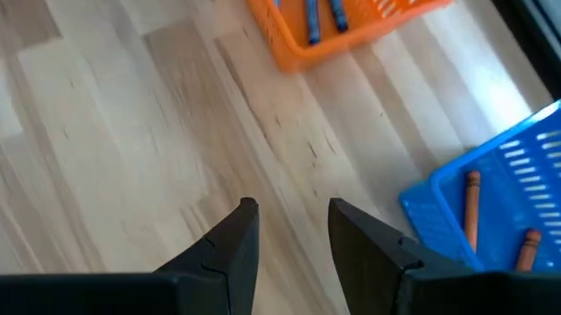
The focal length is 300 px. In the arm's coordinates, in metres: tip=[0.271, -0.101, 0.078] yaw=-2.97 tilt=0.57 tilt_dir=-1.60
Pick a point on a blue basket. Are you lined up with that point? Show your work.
Blue basket: at (496, 215)
Where the gripper would land: (268, 213)
Offset right in the image ≈ 0.169 m
Offset up in the image ≈ -0.001 m
Image right, in the arm's axes = (cos(yaw), sin(yaw)) = (cos(-2.97), sin(-2.97)) = (-0.985, -0.171)
Image up, in the arm's axes = (-sin(yaw), cos(yaw)) = (0.171, -0.985)
Move = offset right * image right + offset up * image up = 0.169 * (-0.985, -0.171) + (-0.001) * (0.171, -0.985) = (-0.167, -0.028) m
Goal = tip + move = (0.271, -0.101) + (-0.167, -0.028) = (0.104, -0.129) m
Distance to move = sqrt((-0.167)^2 + (-0.028)^2) = 0.169 m
Lined up (within 0.02 m)? 0.169 >= 0.02, so no
